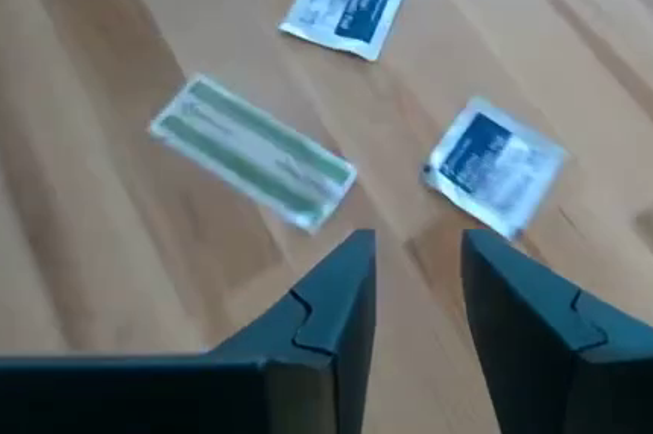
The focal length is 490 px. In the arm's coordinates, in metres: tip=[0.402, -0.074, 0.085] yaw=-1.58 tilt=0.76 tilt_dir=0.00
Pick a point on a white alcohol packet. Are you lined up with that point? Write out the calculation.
White alcohol packet: at (340, 17)
Where the gripper would land if lowered vertically: (406, 303)
Offset right in the image ≈ -0.031 m
Offset up in the image ≈ 0.137 m
Image right, in the arm's axes = (cos(yaw), sin(yaw)) = (cos(-1.58), sin(-1.58)) = (-0.009, -1.000)
Image up, in the arm's axes = (-sin(yaw), cos(yaw)) = (1.000, -0.009)
Move = offset right × image right + offset up × image up = -0.031 × (-0.009, -1.000) + 0.137 × (1.000, -0.009) = (0.137, 0.030) m
Goal = tip + move = (0.402, -0.074) + (0.137, 0.030) = (0.539, -0.044) m
Length of the move = √(0.137² + 0.030²) = 0.140 m
Lined up (within 0.02 m)? 0.140 ≥ 0.02, so no
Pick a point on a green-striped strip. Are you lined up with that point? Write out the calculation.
Green-striped strip: at (214, 152)
Where the gripper would land if lowered vertically: (406, 303)
Offset right in the image ≈ -0.084 m
Offset up in the image ≈ 0.062 m
Image right, in the arm's axes = (cos(yaw), sin(yaw)) = (cos(-1.58), sin(-1.58)) = (-0.009, -1.000)
Image up, in the arm's axes = (-sin(yaw), cos(yaw)) = (1.000, -0.009)
Move = offset right × image right + offset up × image up = -0.084 × (-0.009, -1.000) + 0.062 × (1.000, -0.009) = (0.063, 0.083) m
Goal = tip + move = (0.402, -0.074) + (0.063, 0.083) = (0.465, 0.009) m
Length of the move = √(0.063² + 0.083²) = 0.104 m
Lined up (within 0.02 m)? 0.104 ≥ 0.02, so no
